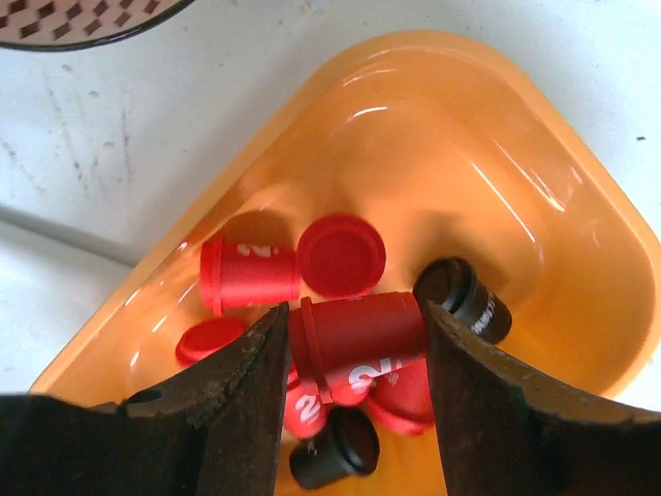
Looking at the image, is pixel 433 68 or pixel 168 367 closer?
pixel 433 68

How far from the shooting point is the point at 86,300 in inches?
7.75

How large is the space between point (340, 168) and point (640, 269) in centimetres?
12.3

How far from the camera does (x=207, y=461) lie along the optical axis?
0.07 m

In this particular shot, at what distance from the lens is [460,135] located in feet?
0.59

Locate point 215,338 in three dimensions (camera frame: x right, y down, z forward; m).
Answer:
(-0.054, 0.042, 0.190)

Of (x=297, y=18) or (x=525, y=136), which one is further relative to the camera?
(x=297, y=18)

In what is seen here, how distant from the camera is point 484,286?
7.21 inches

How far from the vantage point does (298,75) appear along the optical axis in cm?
17.8

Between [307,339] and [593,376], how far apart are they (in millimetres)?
118

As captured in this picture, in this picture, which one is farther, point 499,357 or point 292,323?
point 292,323

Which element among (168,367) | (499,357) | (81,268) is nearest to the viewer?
(499,357)

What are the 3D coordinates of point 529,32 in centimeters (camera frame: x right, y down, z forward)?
(8.6, -9.4, 17.4)

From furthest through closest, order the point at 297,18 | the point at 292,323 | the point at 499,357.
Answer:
the point at 297,18 → the point at 292,323 → the point at 499,357

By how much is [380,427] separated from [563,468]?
0.18 metres

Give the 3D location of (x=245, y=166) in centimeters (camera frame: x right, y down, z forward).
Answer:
(-2.7, -2.6, 12.7)

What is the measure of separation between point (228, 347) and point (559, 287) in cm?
15.4

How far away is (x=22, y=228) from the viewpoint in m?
0.20

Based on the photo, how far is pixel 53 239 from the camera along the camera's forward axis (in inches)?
7.76

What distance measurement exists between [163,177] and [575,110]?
19.3cm

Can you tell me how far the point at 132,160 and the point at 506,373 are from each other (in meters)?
0.18

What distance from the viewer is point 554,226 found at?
0.18m

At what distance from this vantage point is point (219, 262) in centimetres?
17.2
